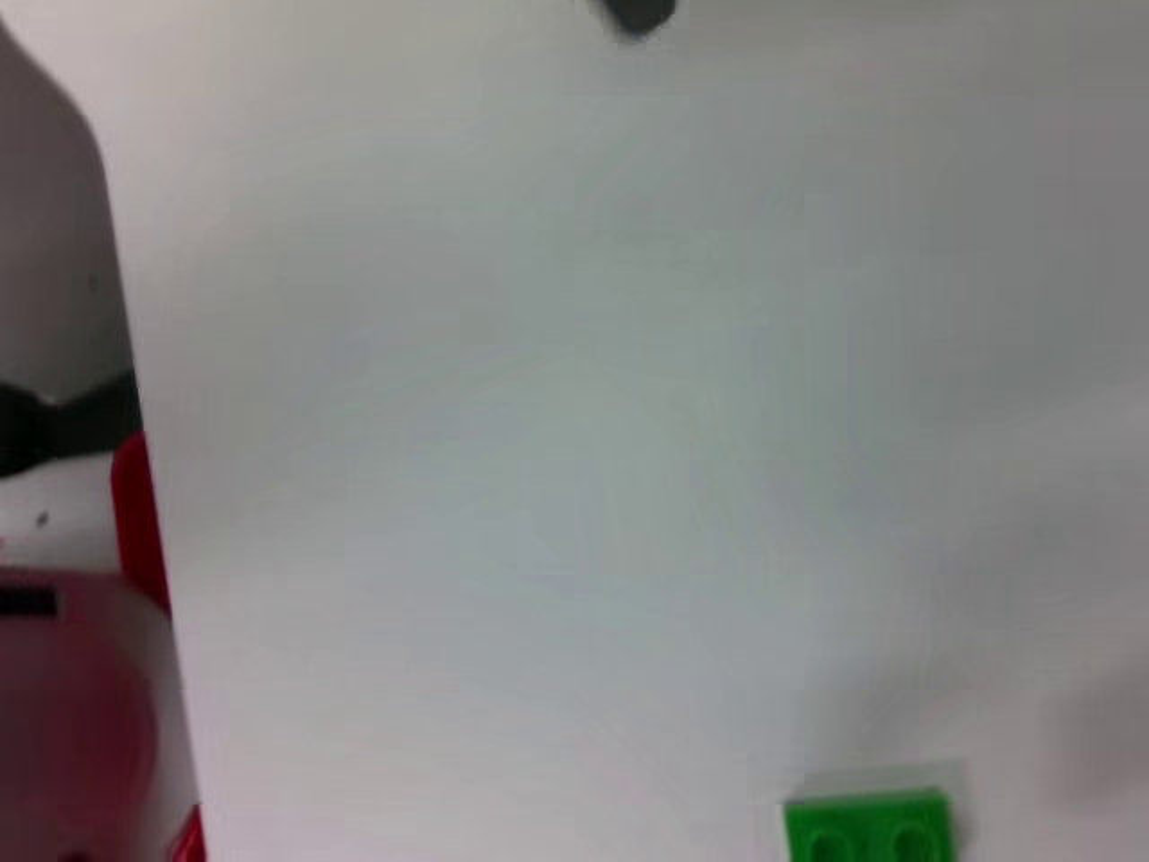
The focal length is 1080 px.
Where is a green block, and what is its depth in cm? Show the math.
Location: (884, 826)
Edge pixels: (787, 825), (950, 825)
Span in the image = 950 - 787 = 163 px
Actual span ≈ 3.2 cm
Distance = focal length * actual span / span in the image = 1080 * 3.2 / 163 = 21.2 cm
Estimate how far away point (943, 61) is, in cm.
24.5
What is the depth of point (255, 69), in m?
0.27
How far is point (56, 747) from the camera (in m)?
0.62
